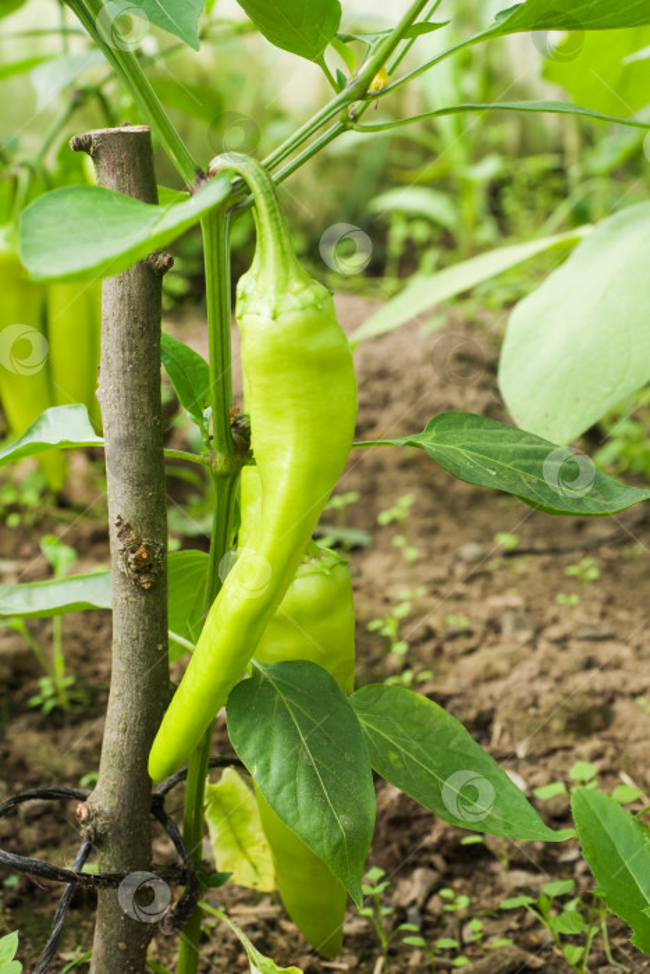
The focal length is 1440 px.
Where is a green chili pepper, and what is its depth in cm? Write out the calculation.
Location: (283, 455)
Edge pixels: (177, 767), (260, 166)
Apparent size = √((260 - 177)² + (767 - 166)²) = 607 px
True size ≈ 17.1 cm
Depth = focal length × true size / apparent size = 1440 × 17.1 / 607 = 40.6 cm
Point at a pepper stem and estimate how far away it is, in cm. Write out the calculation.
Location: (267, 224)
Edge pixels: (237, 152), (288, 288)
Apparent size = √((288 - 237)² + (288 - 152)²) = 145 px
True size ≈ 4.0 cm
Depth = focal length × true size / apparent size = 1440 × 4.0 / 145 = 39.7 cm
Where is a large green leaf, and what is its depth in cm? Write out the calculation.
Location: (306, 760)
Edge pixels: (256, 663), (359, 902)
Apparent size = √((359 - 256)² + (902 - 663)²) = 260 px
True size ≈ 7.9 cm
Depth = focal length × true size / apparent size = 1440 × 7.9 / 260 = 43.8 cm
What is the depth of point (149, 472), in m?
0.46
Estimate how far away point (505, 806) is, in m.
0.45
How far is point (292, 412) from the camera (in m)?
0.40
